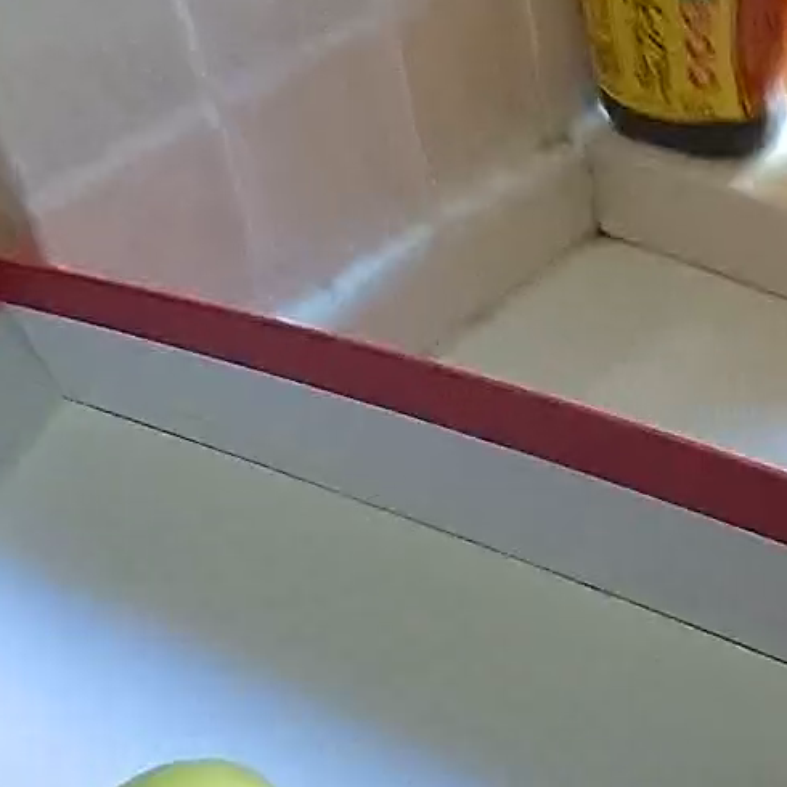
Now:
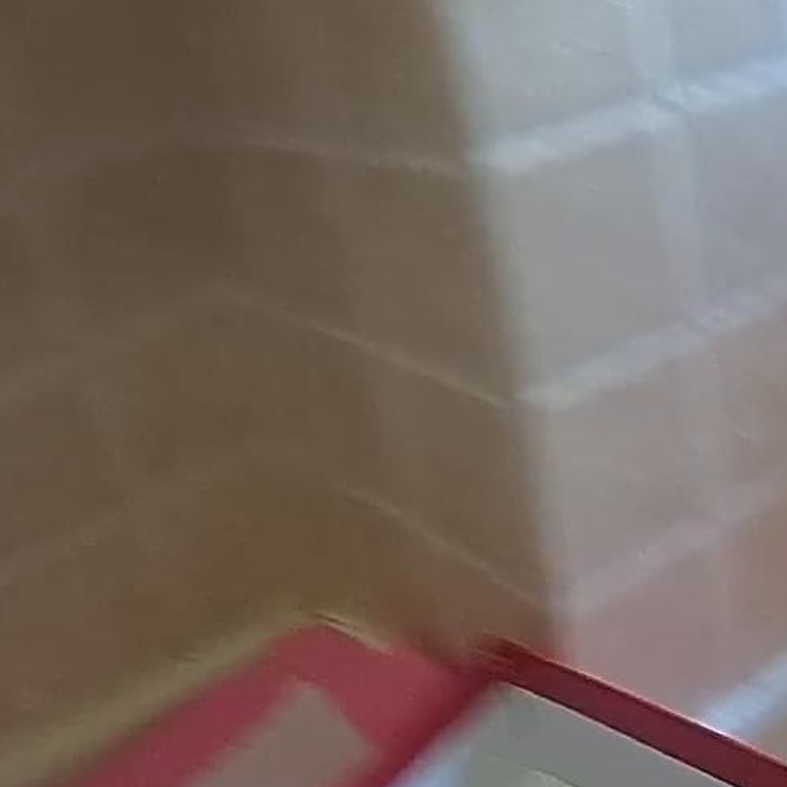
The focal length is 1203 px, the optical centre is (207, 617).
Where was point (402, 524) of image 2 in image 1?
out of view
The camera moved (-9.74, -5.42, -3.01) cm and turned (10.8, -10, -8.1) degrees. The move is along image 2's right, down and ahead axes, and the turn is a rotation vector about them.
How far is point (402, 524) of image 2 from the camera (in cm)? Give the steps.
In image 1: out of view, so can't triangulate
Depth by eye: about 46.7 cm
